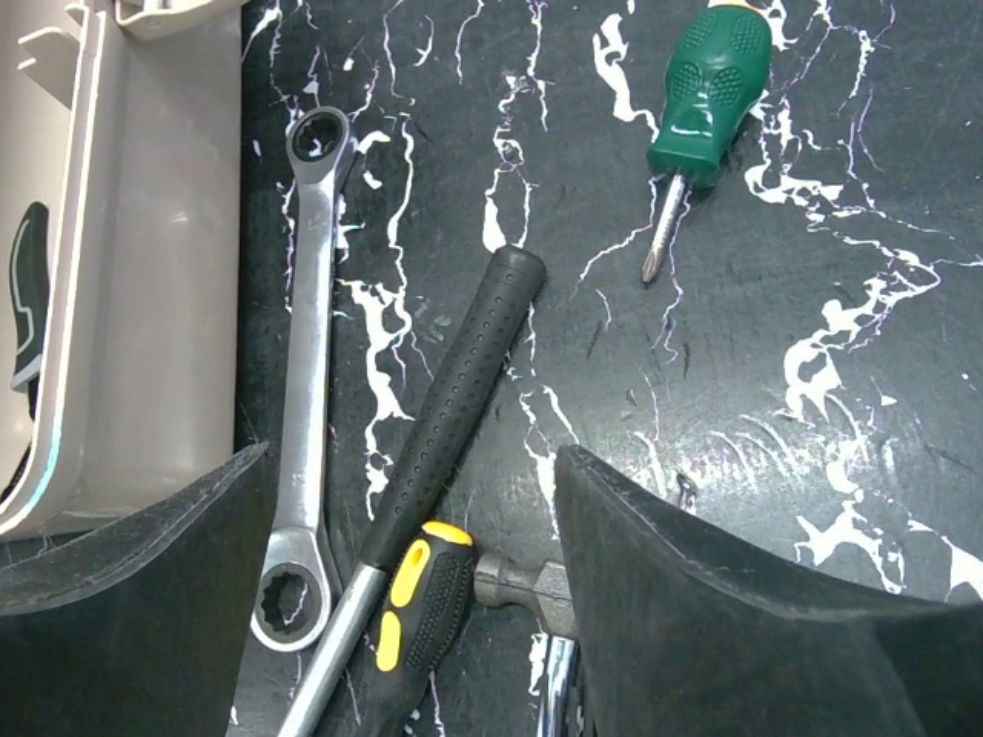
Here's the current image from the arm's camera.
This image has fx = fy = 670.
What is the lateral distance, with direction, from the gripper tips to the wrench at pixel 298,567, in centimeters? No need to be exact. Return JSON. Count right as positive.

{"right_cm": -4}

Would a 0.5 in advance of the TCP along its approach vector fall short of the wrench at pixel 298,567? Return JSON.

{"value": true}

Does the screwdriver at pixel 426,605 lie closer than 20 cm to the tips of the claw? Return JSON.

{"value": true}

